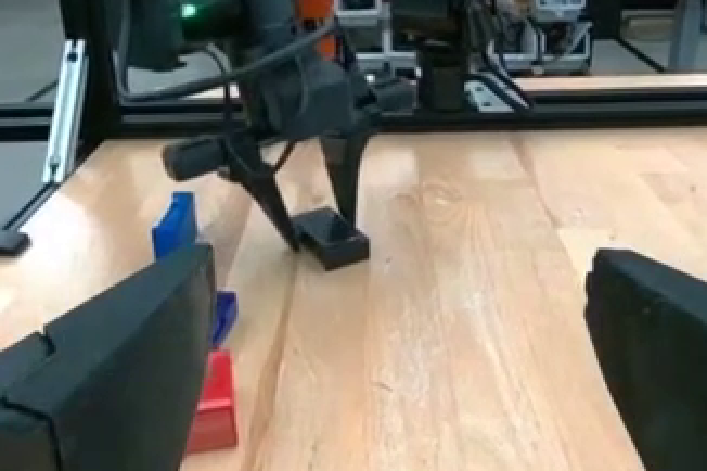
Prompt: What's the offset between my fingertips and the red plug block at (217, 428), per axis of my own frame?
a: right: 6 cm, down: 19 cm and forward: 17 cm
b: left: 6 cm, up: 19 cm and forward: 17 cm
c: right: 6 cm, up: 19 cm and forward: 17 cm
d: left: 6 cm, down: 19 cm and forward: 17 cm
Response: d

